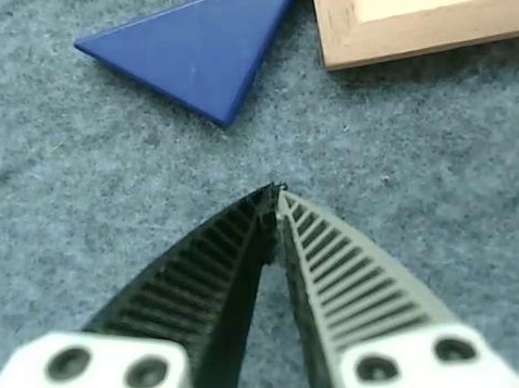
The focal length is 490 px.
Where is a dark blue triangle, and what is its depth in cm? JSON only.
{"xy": [198, 51], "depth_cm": 12.8}
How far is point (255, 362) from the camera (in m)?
0.133
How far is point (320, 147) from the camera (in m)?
0.134
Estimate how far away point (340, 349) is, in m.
0.077
